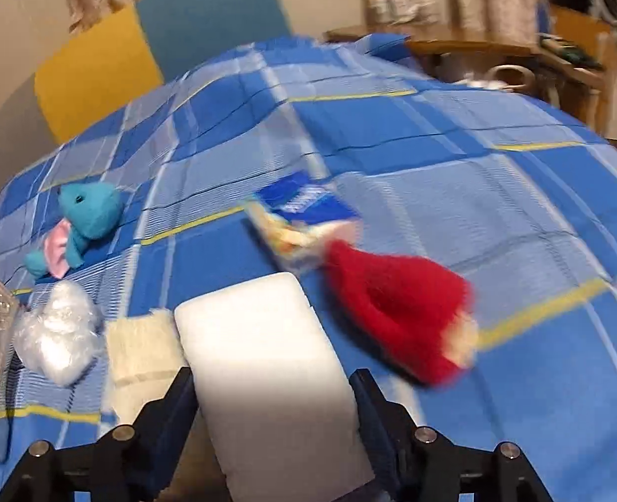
- Which of the spot at pixel (95, 157) and the spot at pixel (53, 319) is at the front, depth-wise?
(A) the spot at pixel (53, 319)
(B) the spot at pixel (95, 157)
- A
- I need the actual distance from the spot at pixel (368, 249) to the spot at pixel (53, 319), not the on-screen one.
(A) 5 cm
(B) 2 cm
(C) 22 cm
(D) 10 cm
- C
- Judging by depth only, is the spot at pixel (142, 168) nearer to the viewer than the spot at pixel (248, 243)?
(A) Yes
(B) No
- B
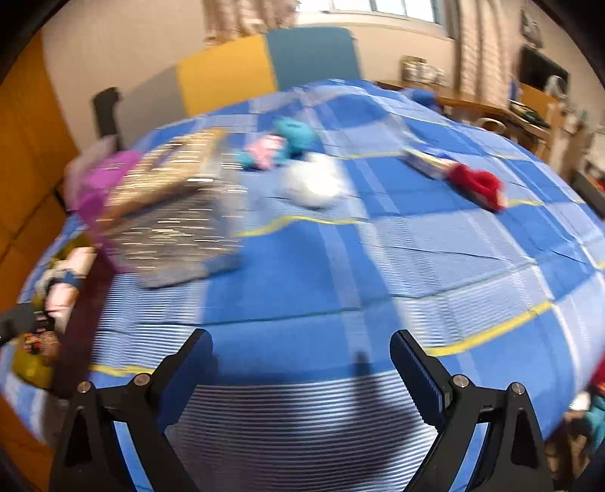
- Which of the spot at pixel (155, 249) and the spot at pixel (359, 156) is at the front, depth-wise?
(A) the spot at pixel (155, 249)
(B) the spot at pixel (359, 156)
- A
- I need the actual distance from the spot at pixel (146, 274) to the spot at pixel (176, 234), not the on-screen one.
(A) 12 cm
(B) 23 cm
(C) 43 cm
(D) 6 cm
- D
- Judging by depth only, is the spot at pixel (146, 274) nearer to the viewer than the spot at pixel (387, 449)?
(A) Yes
(B) No
- B
